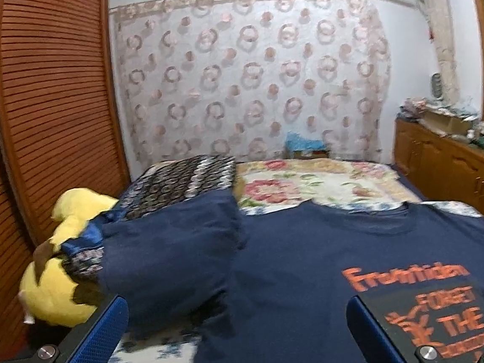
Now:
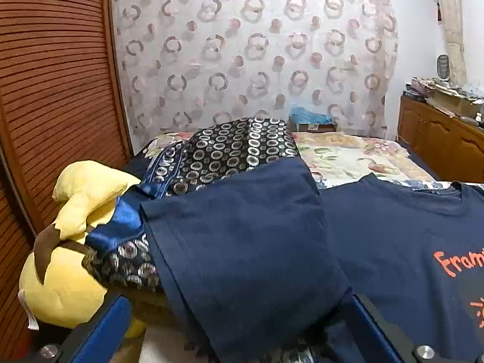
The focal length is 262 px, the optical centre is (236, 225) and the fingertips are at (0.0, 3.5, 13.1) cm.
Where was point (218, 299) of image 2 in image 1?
[128, 288]
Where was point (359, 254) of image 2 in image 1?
[264, 268]
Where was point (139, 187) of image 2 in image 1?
[105, 213]
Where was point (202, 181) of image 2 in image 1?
[149, 210]
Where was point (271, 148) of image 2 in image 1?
[209, 182]
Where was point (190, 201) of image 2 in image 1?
[135, 225]
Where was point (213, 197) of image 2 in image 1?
[151, 221]
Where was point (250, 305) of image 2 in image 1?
[146, 294]
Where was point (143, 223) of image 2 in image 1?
[103, 239]
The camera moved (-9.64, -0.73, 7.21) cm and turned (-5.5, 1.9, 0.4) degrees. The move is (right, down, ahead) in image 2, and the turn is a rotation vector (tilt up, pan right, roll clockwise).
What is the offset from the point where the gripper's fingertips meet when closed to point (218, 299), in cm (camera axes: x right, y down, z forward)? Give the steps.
Match in image 1: (128, 288)
Lens distortion: too large to triangulate
Estimated depth ≈ 15.4 cm
Right of the camera ≈ -1.0 cm
Down from the camera ≈ 4.5 cm
Offset = (right, down, depth) - fingertips = (-1.0, 4.5, 15.4) - (0.0, 3.5, 13.1) = (-1.0, 1.0, 2.3) cm
Between the fingers? no
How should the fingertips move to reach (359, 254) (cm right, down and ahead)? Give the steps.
Match in image 1: (264, 268)
Lens distortion: too large to triangulate
Estimated depth ≈ 23.2 cm
Right of the camera ≈ 11.9 cm
Down from the camera ≈ 2.8 cm
Offset = (right, down, depth) - fingertips = (11.9, 2.8, 23.2) - (0.0, 3.5, 13.1) = (11.9, -0.7, 10.1) cm
Between the fingers? no
